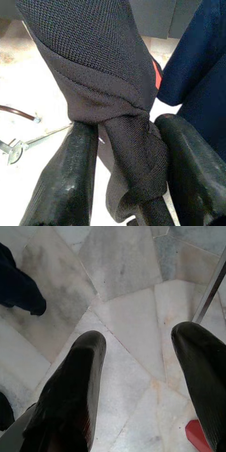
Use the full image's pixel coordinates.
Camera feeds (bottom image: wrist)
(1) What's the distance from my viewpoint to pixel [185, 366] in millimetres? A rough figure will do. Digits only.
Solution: 89
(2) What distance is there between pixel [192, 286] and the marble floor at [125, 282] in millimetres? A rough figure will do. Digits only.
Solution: 238
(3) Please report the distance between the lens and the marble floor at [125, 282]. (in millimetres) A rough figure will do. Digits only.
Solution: 655
